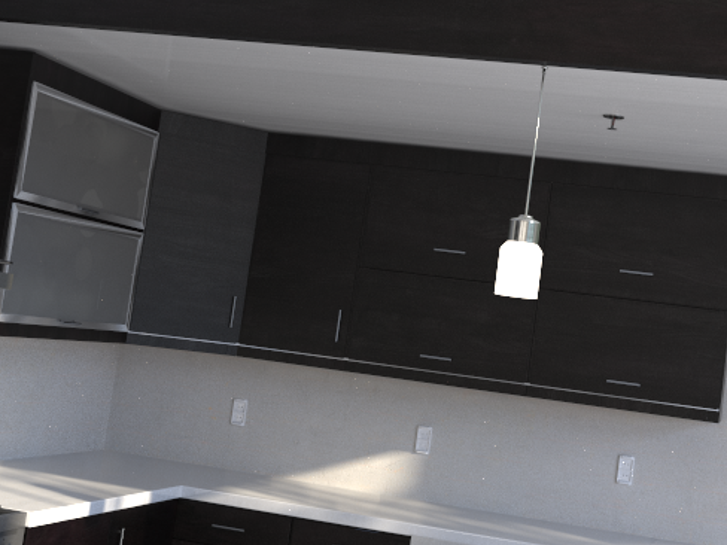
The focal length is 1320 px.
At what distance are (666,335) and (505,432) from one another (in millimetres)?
836

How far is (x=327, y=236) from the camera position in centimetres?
524

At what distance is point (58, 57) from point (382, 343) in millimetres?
1640

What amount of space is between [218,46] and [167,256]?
153 cm

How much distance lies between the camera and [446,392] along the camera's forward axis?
539 centimetres

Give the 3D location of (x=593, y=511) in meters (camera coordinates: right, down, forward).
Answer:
(0.91, 0.94, 5.18)

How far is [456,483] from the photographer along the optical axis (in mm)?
5350

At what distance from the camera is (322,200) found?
17.3 feet

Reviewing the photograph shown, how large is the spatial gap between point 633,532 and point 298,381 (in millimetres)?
1502

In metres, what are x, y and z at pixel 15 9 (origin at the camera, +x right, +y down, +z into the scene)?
(-0.88, -0.67, 3.39)

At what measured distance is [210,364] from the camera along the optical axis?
5.70m

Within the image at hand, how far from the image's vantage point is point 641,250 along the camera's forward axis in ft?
16.0

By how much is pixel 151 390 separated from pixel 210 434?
1.08ft

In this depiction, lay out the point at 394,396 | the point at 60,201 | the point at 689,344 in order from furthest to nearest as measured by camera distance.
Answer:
1. the point at 394,396
2. the point at 689,344
3. the point at 60,201

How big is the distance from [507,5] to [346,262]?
2.30 meters

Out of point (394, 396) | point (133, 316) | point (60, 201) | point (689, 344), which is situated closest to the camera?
point (60, 201)

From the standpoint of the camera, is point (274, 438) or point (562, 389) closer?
point (562, 389)

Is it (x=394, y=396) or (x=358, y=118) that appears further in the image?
(x=394, y=396)

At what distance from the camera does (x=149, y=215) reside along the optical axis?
202 inches

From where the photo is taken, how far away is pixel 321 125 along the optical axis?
16.5 feet

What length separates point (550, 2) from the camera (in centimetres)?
299

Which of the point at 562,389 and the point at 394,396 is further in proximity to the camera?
the point at 394,396

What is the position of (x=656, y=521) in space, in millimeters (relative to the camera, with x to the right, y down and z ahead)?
(1138, 969, 5110)
